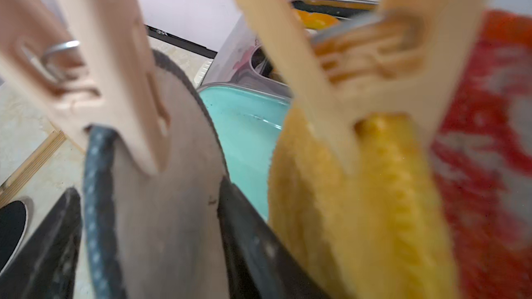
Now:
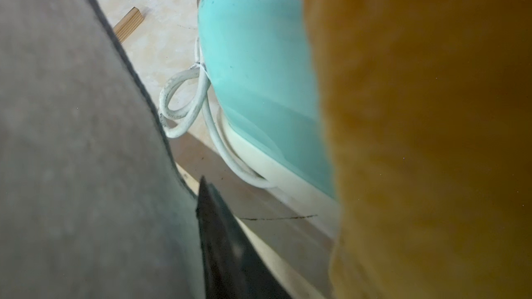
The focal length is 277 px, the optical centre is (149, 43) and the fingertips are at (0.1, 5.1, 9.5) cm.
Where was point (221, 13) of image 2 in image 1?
[215, 116]
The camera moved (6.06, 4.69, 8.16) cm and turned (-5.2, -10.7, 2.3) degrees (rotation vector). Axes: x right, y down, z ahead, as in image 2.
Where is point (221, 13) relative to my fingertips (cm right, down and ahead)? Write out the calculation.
In image 1: (215, 116)
Lens distortion: small, but non-square pixels can throw off triangulation
Depth ≈ 13.9 cm
Right of the camera = (x − centre x) × depth / focal length = (221 − 149) × 13.9 / 277 = 3.6 cm
Down from the camera = (y − centre y) × depth / focal length = (13 − 43) × 13.9 / 277 = -1.5 cm
Offset = (right, down, depth) − fingertips = (3.6, -1.5, 13.9) − (0.1, 5.1, 9.5) = (3.5, -6.6, 4.4) cm
Between the fingers? no
